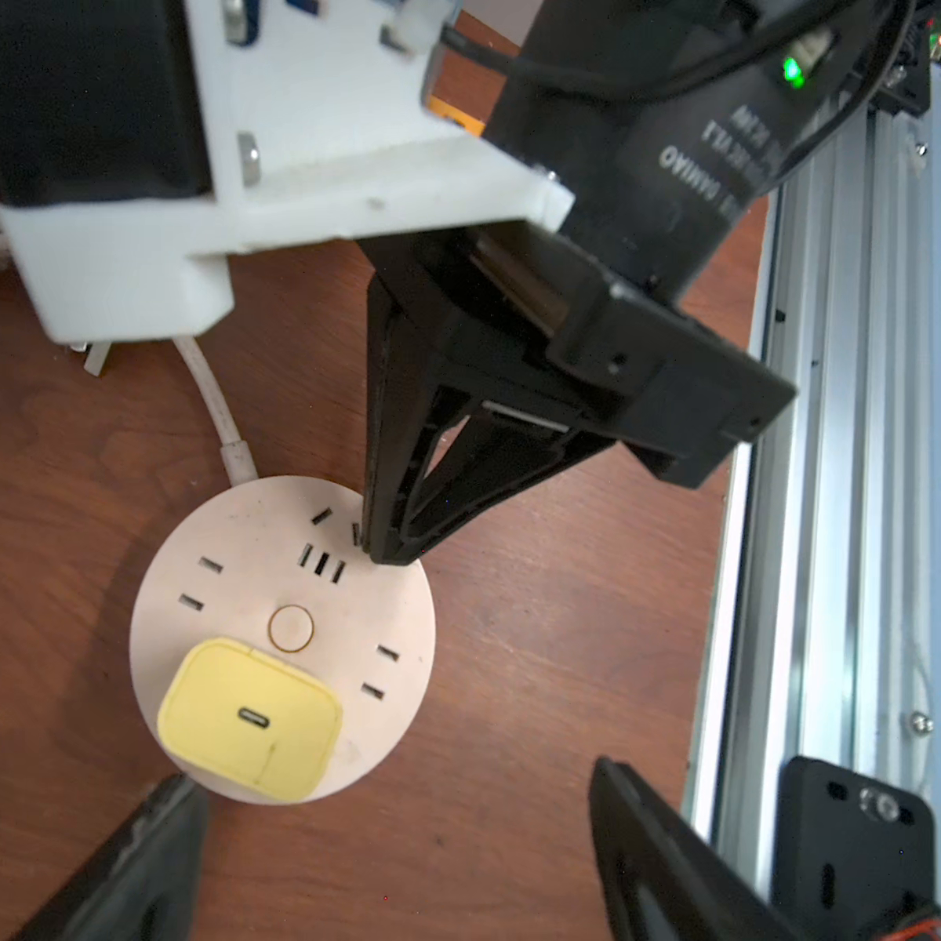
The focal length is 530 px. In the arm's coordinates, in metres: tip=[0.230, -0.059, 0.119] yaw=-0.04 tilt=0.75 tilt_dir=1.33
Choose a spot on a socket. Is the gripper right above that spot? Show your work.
Socket: pixel (261, 554)
Where the gripper would land: (361, 709)
Error right in the picture ≈ -0.036 m
Error up in the picture ≈ 0.049 m
Picture right, in the arm's axes = (cos(yaw), sin(yaw)) = (cos(-0.04), sin(-0.04)) = (0.999, -0.040)
Picture up, in the arm's axes = (-sin(yaw), cos(yaw)) = (0.040, 0.999)
Move = error right × picture right + error up × picture up = -0.036 × (0.999, -0.040) + 0.049 × (0.040, 0.999) = (-0.034, 0.050) m
Goal = tip + move = (0.230, -0.059) + (-0.034, 0.050) = (0.196, -0.009) m
Distance to move = √((-0.034)² + 0.050²) = 0.060 m
Lined up (within 0.02 m)? 0.060 ≥ 0.02, so no
